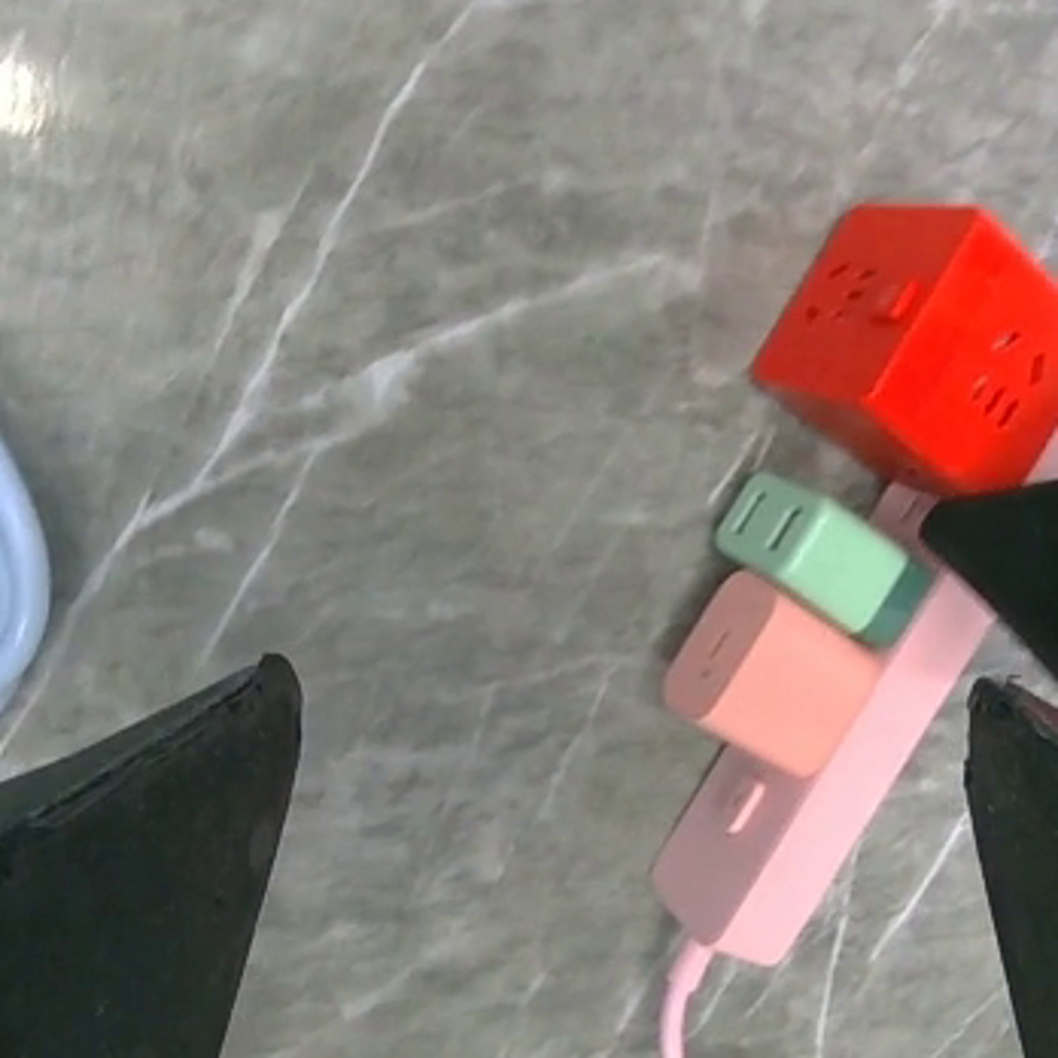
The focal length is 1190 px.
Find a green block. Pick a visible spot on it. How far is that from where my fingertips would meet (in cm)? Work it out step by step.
Where the fingertips would meet: at (629, 699), depth ~ 14.9 cm
Green block: at (785, 533), depth ~ 31.3 cm
Forward = object depth - fingertip depth = 31.3 - 14.9 = 16.4 cm
Right of the fingertips ~ 3.5 cm
Down from the fingertips ~ -2.4 cm
Straight-line distance = sqrt(forward**2 + right**2 + down**2) = sqrt(16.4**2 + 3.5**2 + (-2.4)**2) = 16.9 cm
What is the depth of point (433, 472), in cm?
30.3
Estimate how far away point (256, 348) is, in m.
0.276
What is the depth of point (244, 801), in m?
0.132
